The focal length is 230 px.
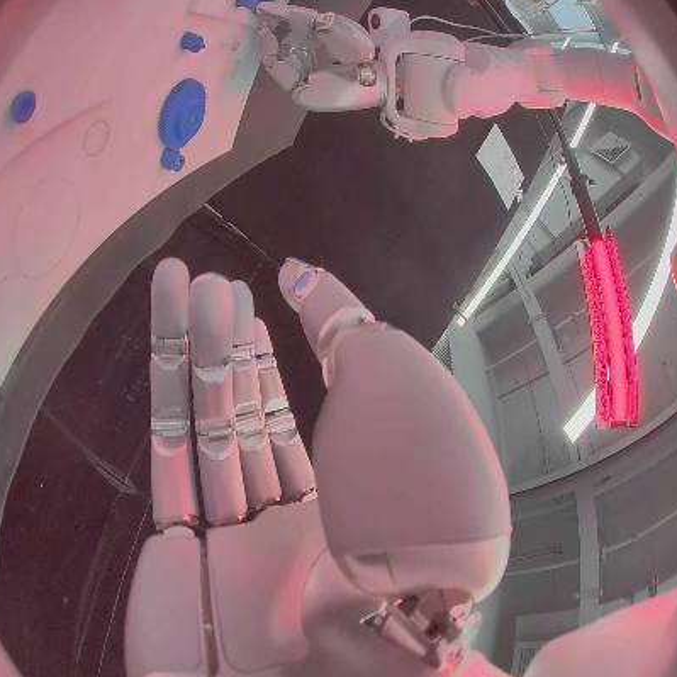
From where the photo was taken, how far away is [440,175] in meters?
0.87

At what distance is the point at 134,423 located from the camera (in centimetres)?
48.0

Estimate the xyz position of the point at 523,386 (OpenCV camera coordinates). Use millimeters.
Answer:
(2184, 395, 2176)

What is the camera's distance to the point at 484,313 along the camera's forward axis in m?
2.89

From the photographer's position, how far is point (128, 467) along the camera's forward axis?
436 mm

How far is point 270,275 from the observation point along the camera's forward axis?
884 mm

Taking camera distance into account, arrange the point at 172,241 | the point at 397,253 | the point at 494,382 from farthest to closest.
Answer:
the point at 494,382 > the point at 397,253 > the point at 172,241

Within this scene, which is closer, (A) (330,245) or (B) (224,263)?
(B) (224,263)

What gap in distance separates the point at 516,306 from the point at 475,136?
96.42 inches

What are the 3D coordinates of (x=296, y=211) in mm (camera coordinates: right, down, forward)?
(-169, -422, 885)

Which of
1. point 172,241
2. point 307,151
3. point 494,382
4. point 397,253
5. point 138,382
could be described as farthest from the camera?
point 494,382

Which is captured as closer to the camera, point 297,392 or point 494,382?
point 297,392

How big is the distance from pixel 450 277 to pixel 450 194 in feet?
1.03

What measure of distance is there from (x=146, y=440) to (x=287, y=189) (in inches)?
34.58

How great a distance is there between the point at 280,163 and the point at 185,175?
2.311 ft

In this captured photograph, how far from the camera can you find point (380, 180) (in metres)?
0.87

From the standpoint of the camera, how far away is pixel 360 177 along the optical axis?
859mm

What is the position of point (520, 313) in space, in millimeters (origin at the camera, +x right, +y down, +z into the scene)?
(2342, -309, 2442)

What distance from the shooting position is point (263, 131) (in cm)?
39.0

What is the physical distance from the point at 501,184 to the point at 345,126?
0.76 m

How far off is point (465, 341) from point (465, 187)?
195.2 centimetres

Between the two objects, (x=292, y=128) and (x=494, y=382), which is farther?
(x=494, y=382)

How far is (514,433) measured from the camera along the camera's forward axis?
203.8 centimetres
